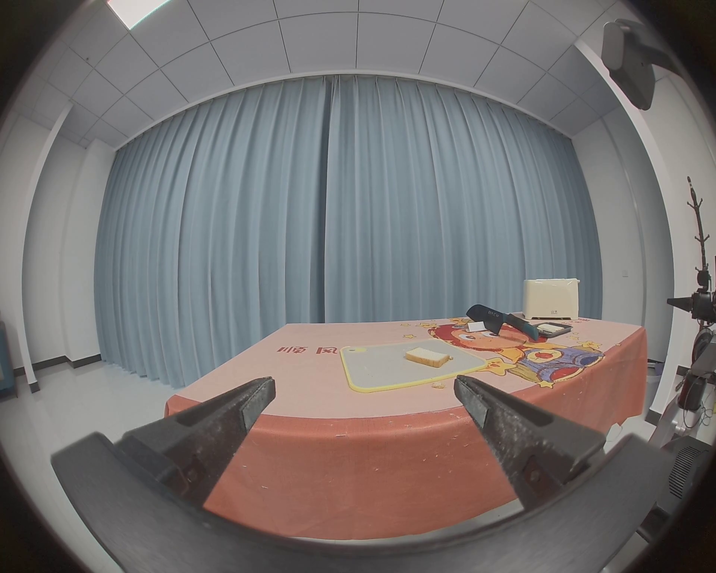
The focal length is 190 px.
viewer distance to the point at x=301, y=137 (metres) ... 1.24
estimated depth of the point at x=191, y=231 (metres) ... 1.22
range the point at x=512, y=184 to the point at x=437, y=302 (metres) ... 1.29
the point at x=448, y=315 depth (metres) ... 1.29
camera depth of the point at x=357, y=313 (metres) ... 1.25
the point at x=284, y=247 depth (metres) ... 1.22
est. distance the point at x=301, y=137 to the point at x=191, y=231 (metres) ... 1.13
